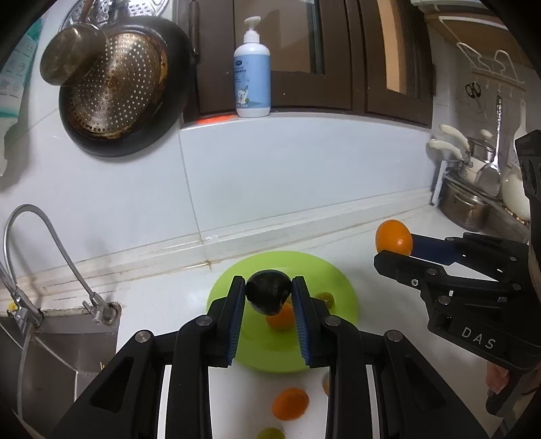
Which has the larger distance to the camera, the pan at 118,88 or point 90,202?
That would be point 90,202.
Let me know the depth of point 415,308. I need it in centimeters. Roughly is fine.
Approximately 26 centimeters.
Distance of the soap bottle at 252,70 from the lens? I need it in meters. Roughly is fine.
Approximately 0.25 meters.
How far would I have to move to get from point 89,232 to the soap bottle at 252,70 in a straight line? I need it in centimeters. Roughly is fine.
Somewhere around 40 centimeters.
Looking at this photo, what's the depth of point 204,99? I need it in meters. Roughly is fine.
The camera is 0.30 meters from point 204,99.
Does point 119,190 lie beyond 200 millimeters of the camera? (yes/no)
yes
